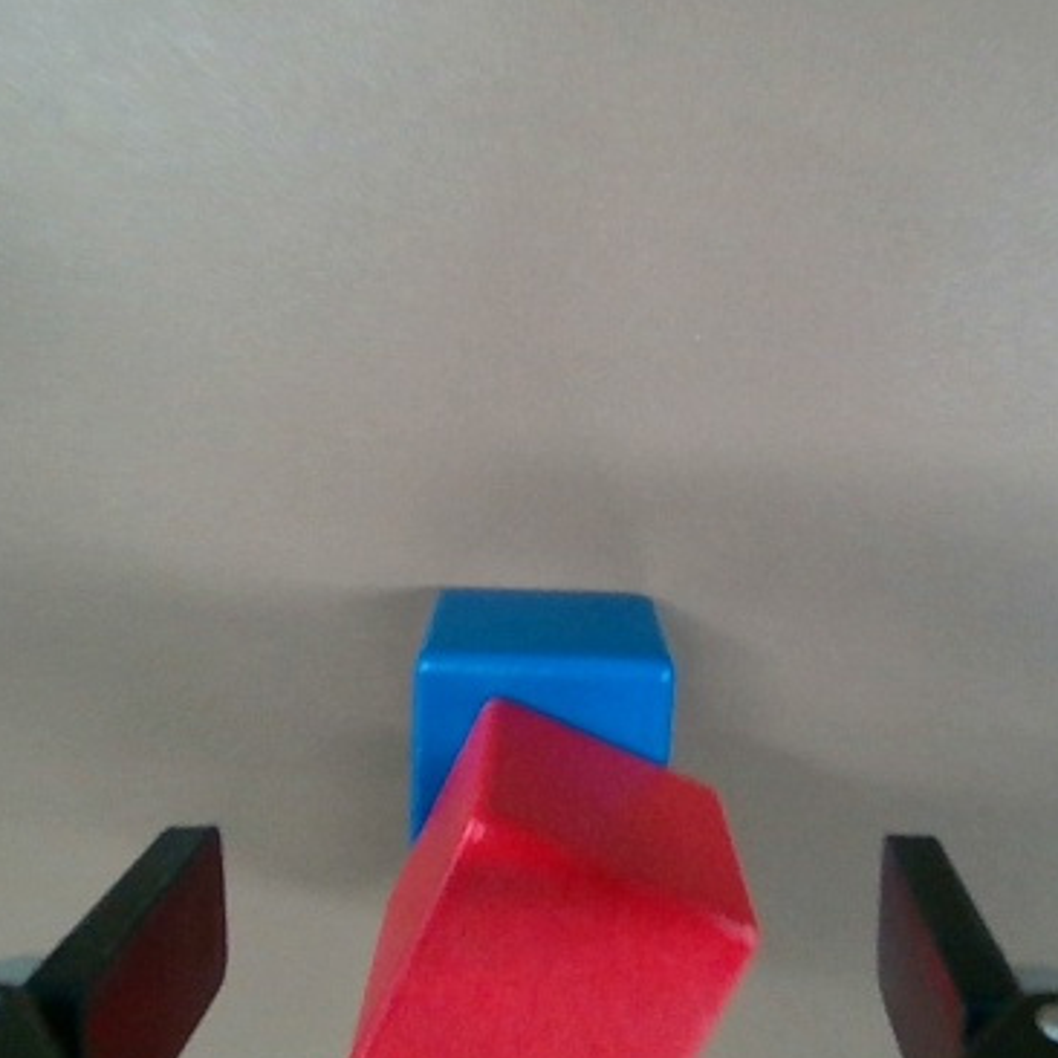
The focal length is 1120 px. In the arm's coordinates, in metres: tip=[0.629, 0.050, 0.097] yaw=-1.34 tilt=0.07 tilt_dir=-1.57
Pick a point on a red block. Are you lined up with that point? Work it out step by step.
Red block: at (550, 938)
Going straight down, the gripper lands at: (563, 863)
Error right in the image: about -0.003 m
Error up in the image: about -0.011 m
Image right, in the arm's axes = (cos(yaw), sin(yaw)) = (cos(-1.34), sin(-1.34)) = (0.229, -0.973)
Image up, in the arm's axes = (-sin(yaw), cos(yaw)) = (0.973, 0.229)
Move = error right * image right + error up * image up = -0.003 * (0.229, -0.973) + (-0.011) * (0.973, 0.229) = (-0.011, 0.000) m
Target = tip + move = (0.629, 0.050) + (-0.011, 0.000) = (0.618, 0.050) m
Distance to move = sqrt((-0.011)^2 + 0.000^2) = 0.011 m
Lined up (within 0.02 m)? 0.011 < 0.02, so yes
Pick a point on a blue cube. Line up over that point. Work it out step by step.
Blue cube: at (544, 677)
Going straight down, the gripper lands at: (563, 863)
Error right in the image: about -0.003 m
Error up in the image: about 0.011 m
Image right, in the arm's axes = (cos(yaw), sin(yaw)) = (cos(-1.34), sin(-1.34)) = (0.229, -0.973)
Image up, in the arm's axes = (-sin(yaw), cos(yaw)) = (0.973, 0.229)
Move = error right * image right + error up * image up = -0.003 * (0.229, -0.973) + 0.011 * (0.973, 0.229) = (0.010, 0.005) m
Target = tip + move = (0.629, 0.050) + (0.010, 0.005) = (0.639, 0.055) m
Distance to move = sqrt(0.010^2 + 0.005^2) = 0.011 m
Lined up before the move (within 0.02 m)? 0.011 < 0.02, so yes
